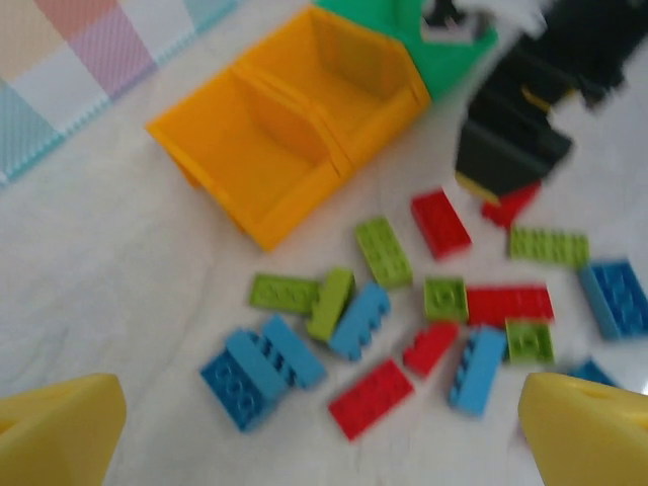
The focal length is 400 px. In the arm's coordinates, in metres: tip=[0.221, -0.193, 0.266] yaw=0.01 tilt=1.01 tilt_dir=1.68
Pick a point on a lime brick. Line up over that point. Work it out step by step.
Lime brick: at (379, 243)
Going straight down, the gripper lands at: (369, 455)
Error right in the picture ≈ 0.023 m
Error up in the picture ≈ 0.166 m
Picture right, in the arm's axes = (cos(yaw), sin(yaw)) = (cos(0.01), sin(0.01)) = (1.000, 0.010)
Picture up, in the arm's axes = (-sin(yaw), cos(yaw)) = (-0.010, 1.000)
Move = error right · picture right + error up · picture up = 0.023 · (1.000, 0.010) + 0.166 · (-0.010, 1.000) = (0.021, 0.166) m
Target = tip + move = (0.221, -0.193) + (0.021, 0.166) = (0.242, -0.027) m
Distance to move = √(0.021² + 0.166²) = 0.167 m
Lined up before moving (within 0.02 m)? 0.167 ≥ 0.02, so no
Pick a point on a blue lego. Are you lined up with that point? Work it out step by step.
Blue lego: at (484, 349)
Going straight down, the gripper lands at: (369, 455)
Error right in the picture ≈ 0.092 m
Error up in the picture ≈ 0.067 m
Picture right, in the arm's axes = (cos(yaw), sin(yaw)) = (cos(0.01), sin(0.01)) = (1.000, 0.010)
Picture up, in the arm's axes = (-sin(yaw), cos(yaw)) = (-0.010, 1.000)
Move = error right · picture right + error up · picture up = 0.092 · (1.000, 0.010) + 0.067 · (-0.010, 1.000) = (0.091, 0.068) m
Target = tip + move = (0.221, -0.193) + (0.091, 0.068) = (0.312, -0.125) m
Distance to move = √(0.091² + 0.068²) = 0.114 m
Lined up (within 0.02 m)? 0.114 ≥ 0.02, so no
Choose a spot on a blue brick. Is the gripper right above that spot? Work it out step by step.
Blue brick: at (611, 284)
Going straight down, the gripper lands at: (369, 455)
Error right in the picture ≈ 0.204 m
Error up in the picture ≈ 0.118 m
Picture right, in the arm's axes = (cos(yaw), sin(yaw)) = (cos(0.01), sin(0.01)) = (1.000, 0.010)
Picture up, in the arm's axes = (-sin(yaw), cos(yaw)) = (-0.010, 1.000)
Move = error right · picture right + error up · picture up = 0.204 · (1.000, 0.010) + 0.118 · (-0.010, 1.000) = (0.203, 0.120) m
Target = tip + move = (0.221, -0.193) + (0.203, 0.120) = (0.424, -0.073) m
Distance to move = √(0.203² + 0.120²) = 0.236 m
Lined up (within 0.02 m)? 0.236 ≥ 0.02, so no
